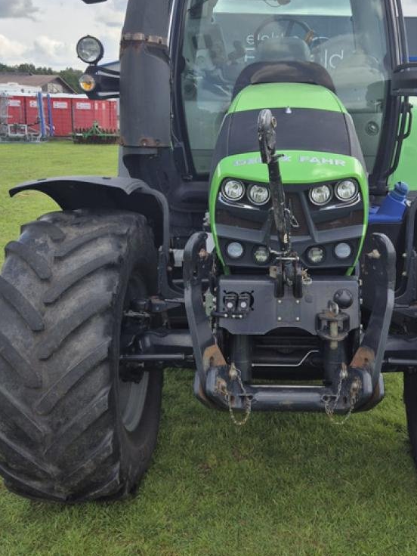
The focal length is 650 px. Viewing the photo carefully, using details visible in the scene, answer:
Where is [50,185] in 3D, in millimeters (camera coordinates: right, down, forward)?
(-666, -396, 2819)

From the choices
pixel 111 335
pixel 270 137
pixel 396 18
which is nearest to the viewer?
pixel 270 137

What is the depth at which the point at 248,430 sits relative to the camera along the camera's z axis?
3410 millimetres

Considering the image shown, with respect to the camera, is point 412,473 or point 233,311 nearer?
point 233,311

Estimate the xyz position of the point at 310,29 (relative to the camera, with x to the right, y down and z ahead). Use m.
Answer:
(0.61, -1.49, 3.78)

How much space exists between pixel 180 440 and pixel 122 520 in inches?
26.8

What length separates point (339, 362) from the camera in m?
2.55

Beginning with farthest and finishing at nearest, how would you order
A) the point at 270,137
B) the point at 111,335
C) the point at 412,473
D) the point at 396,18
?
the point at 396,18, the point at 412,473, the point at 111,335, the point at 270,137

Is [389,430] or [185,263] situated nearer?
[185,263]

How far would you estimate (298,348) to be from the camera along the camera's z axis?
8.88 ft

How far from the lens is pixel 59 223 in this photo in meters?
2.81

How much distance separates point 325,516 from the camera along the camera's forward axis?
2.67 m

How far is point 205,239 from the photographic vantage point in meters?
2.88

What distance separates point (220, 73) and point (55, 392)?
223 centimetres

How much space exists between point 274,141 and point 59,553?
172 cm

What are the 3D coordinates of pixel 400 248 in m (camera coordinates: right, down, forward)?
(1.09, -0.17, 3.60)

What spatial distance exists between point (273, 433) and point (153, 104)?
1744mm

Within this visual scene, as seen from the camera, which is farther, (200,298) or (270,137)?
(200,298)

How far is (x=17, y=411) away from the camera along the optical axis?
2401 mm

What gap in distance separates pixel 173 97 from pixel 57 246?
1.58 meters

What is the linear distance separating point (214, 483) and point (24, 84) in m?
64.6

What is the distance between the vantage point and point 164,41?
302 cm

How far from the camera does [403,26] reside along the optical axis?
383 centimetres
